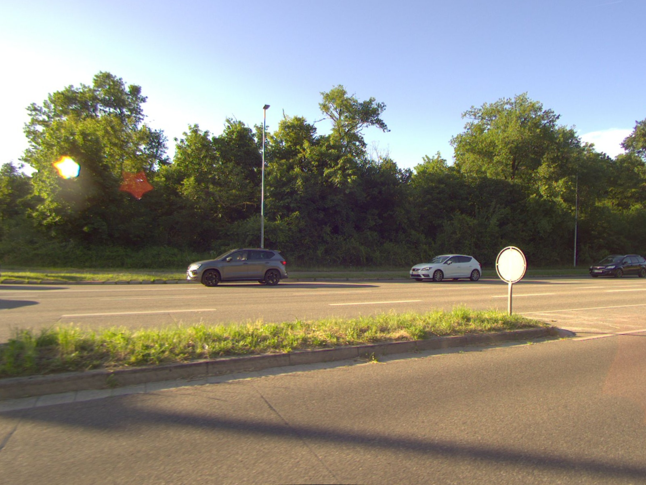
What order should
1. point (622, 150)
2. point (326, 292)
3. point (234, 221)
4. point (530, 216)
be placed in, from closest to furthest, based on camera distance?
point (326, 292) → point (234, 221) → point (530, 216) → point (622, 150)

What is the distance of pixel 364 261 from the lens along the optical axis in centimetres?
2983

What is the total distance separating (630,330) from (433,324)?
4.05 metres

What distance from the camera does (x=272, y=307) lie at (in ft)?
31.5

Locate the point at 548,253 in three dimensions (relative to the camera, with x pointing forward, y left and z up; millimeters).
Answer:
(37141, -21218, -996)

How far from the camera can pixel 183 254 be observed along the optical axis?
2497 cm

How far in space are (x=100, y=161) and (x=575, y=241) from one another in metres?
47.6

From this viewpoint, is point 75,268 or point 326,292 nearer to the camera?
point 326,292

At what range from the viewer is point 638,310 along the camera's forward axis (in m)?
10.0

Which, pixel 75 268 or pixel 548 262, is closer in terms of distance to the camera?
pixel 75 268

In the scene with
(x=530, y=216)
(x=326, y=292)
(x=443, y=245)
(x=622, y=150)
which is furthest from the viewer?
(x=622, y=150)

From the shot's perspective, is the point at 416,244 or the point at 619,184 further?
the point at 619,184

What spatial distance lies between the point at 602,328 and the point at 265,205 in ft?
77.2

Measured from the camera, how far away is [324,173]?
1237 inches

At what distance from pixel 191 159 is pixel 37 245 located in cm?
1381

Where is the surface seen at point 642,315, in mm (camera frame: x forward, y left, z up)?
(9268, -7497, -1633)

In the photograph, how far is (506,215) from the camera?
36.3m

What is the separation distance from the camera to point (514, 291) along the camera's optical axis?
14.1 metres

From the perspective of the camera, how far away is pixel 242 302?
10.5 m

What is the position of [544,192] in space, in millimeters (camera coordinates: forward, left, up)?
(35303, -19769, 4290)

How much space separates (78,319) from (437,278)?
56.7 feet

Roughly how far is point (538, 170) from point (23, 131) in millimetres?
53350

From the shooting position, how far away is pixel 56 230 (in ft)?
78.9
